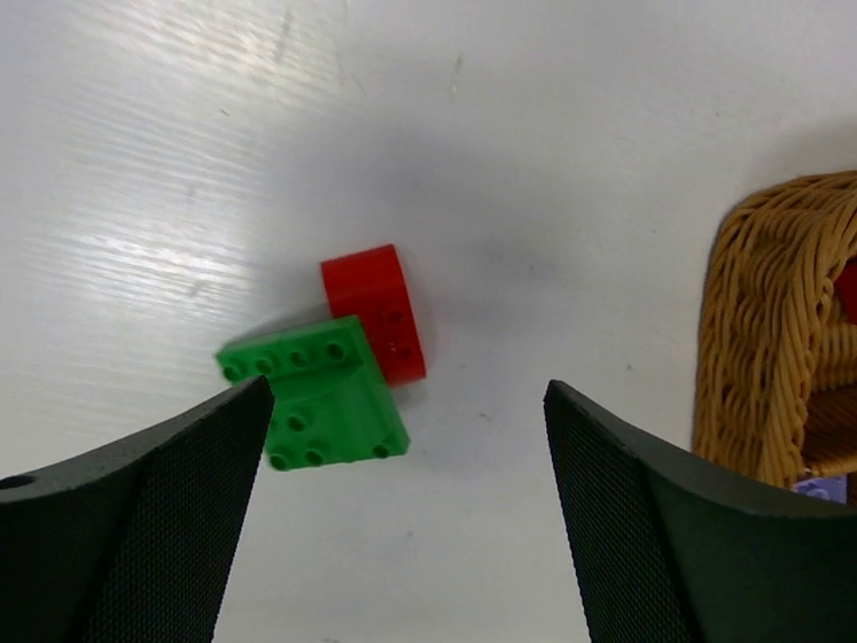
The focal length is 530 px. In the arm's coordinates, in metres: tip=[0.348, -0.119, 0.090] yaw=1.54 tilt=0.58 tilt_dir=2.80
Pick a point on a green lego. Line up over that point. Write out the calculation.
Green lego: pixel (323, 403)
Going straight down, the gripper lands at: (381, 316)
Error right in the picture ≈ -0.024 m
Error up in the picture ≈ -0.026 m
Picture right, in the arm's axes = (cos(yaw), sin(yaw)) = (cos(1.54), sin(1.54)) = (0.031, 1.000)
Picture up, in the arm's axes = (-sin(yaw), cos(yaw)) = (-1.000, 0.031)
Move = error right × picture right + error up × picture up = -0.024 × (0.031, 1.000) + (-0.026) × (-1.000, 0.031) = (0.025, -0.025) m
New position = tip + move = (0.348, -0.119) + (0.025, -0.025) = (0.373, -0.144) m
Distance to move = √(0.025² + (-0.025)²) = 0.035 m
Lined up already (within 0.02 m)? 0.035 ≥ 0.02, so no
